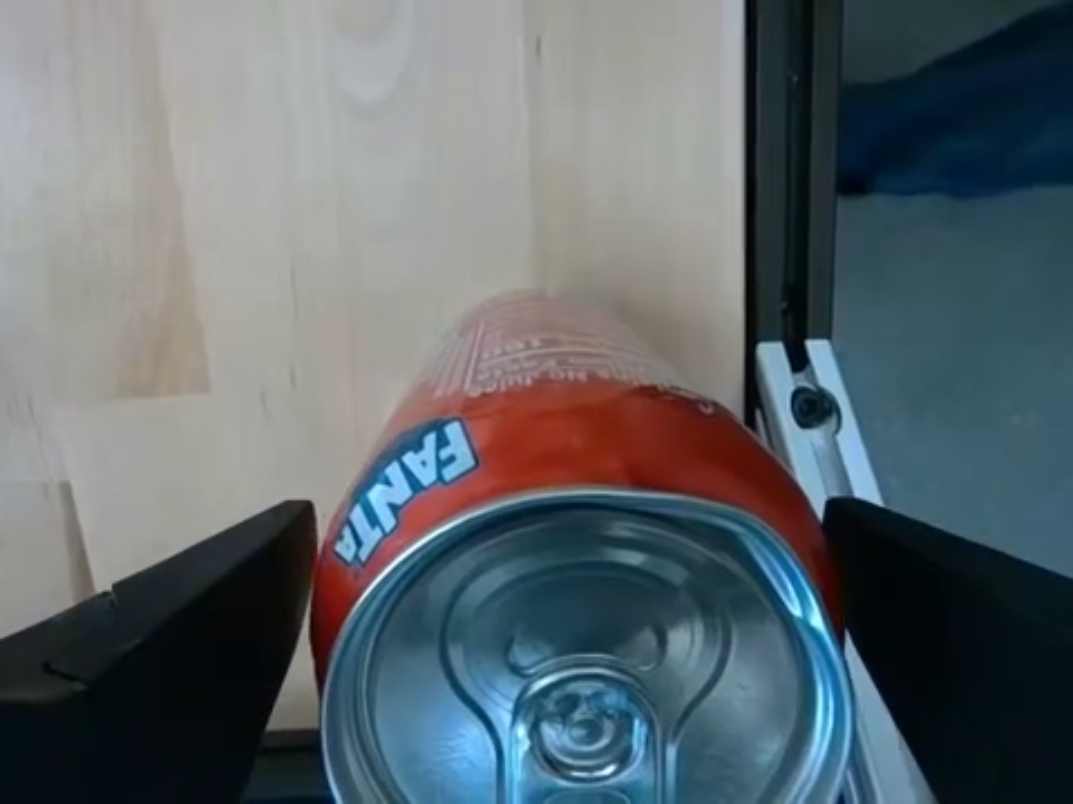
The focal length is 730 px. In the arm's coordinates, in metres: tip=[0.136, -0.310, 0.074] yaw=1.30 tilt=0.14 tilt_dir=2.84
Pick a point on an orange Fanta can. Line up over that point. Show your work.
Orange Fanta can: at (551, 450)
Where the gripper would land: (577, 533)
Error right in the picture ≈ -0.006 m
Error up in the picture ≈ 0.022 m
Picture right, in the arm's axes = (cos(yaw), sin(yaw)) = (cos(1.30), sin(1.30)) = (0.267, 0.964)
Picture up, in the arm's axes = (-sin(yaw), cos(yaw)) = (-0.964, 0.267)
Move = error right × picture right + error up × picture up = -0.006 × (0.267, 0.964) + 0.022 × (-0.964, 0.267) = (-0.023, 0.000) m
New position = tip + move = (0.136, -0.310) + (-0.023, 0.000) = (0.113, -0.310) m
Length of the move = √((-0.023)² + 0.000²) = 0.023 m
Lined up to begin with (within 0.02 m)? 0.023 ≥ 0.02, so no
